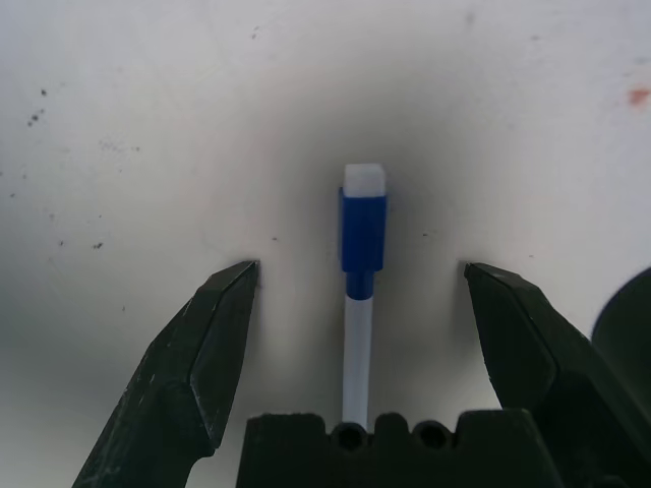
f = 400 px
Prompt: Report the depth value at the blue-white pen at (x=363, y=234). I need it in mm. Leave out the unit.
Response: 118

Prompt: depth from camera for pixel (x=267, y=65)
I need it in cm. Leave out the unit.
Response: 10.3

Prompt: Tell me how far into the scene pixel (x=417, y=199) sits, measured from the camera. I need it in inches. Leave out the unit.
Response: 4.8

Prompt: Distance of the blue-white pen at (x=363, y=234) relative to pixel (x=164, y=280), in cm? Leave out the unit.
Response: 6.4

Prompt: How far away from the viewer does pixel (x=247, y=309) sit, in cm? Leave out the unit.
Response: 11.6

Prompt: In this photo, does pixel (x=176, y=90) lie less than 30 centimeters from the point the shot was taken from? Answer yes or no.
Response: Yes

